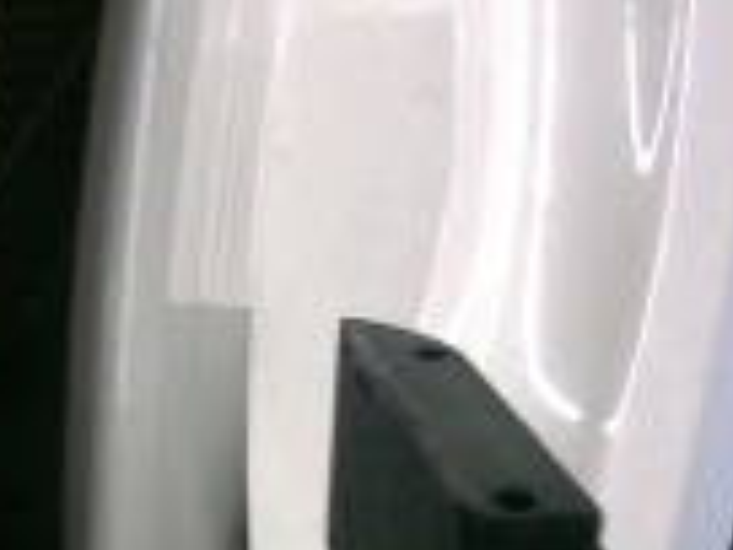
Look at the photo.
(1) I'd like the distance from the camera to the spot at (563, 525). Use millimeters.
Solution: 74
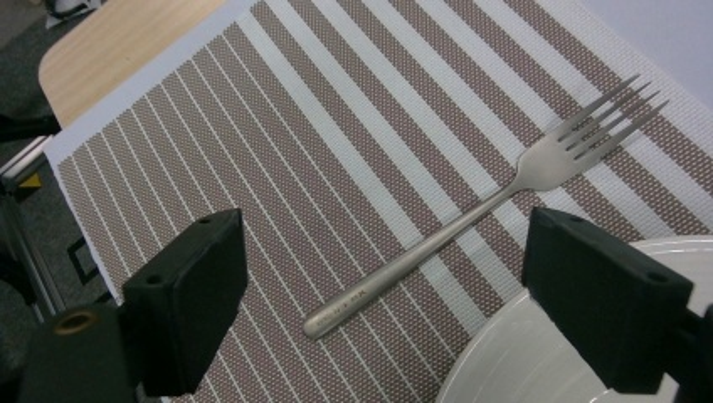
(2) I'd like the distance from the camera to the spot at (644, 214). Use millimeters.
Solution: 171
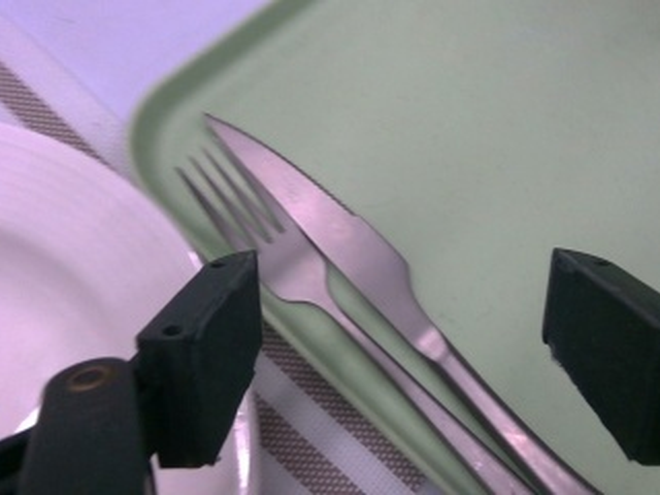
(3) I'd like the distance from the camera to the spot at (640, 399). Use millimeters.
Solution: 68
